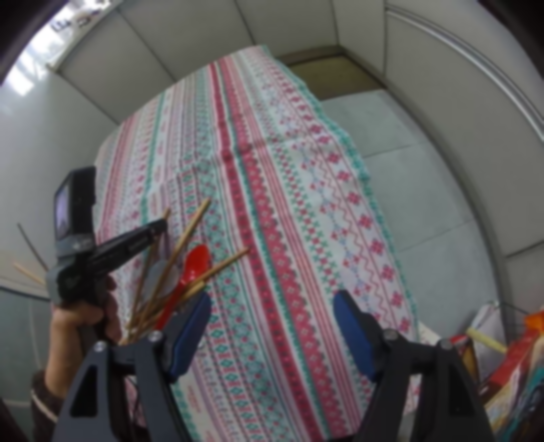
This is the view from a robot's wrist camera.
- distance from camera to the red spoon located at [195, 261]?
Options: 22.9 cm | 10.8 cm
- 22.9 cm
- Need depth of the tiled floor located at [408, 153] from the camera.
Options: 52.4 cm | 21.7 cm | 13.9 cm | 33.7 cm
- 52.4 cm
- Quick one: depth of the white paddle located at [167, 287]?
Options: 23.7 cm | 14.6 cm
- 23.7 cm
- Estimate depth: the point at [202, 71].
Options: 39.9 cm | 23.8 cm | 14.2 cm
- 39.9 cm
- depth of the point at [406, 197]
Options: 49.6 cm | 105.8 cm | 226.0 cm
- 49.6 cm
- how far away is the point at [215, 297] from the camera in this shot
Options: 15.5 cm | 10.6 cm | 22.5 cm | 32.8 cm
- 22.5 cm
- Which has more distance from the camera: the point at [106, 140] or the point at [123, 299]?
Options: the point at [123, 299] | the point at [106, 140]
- the point at [106, 140]
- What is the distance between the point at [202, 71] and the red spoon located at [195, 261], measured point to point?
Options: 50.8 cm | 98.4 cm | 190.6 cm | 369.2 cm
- 50.8 cm
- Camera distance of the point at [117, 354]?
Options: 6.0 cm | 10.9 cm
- 6.0 cm
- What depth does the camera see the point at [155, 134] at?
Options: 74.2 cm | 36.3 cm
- 36.3 cm
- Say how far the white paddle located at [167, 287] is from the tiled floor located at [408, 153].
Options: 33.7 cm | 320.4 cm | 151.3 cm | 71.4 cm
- 71.4 cm
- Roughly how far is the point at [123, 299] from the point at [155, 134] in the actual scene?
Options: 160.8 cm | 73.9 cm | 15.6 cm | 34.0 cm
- 34.0 cm
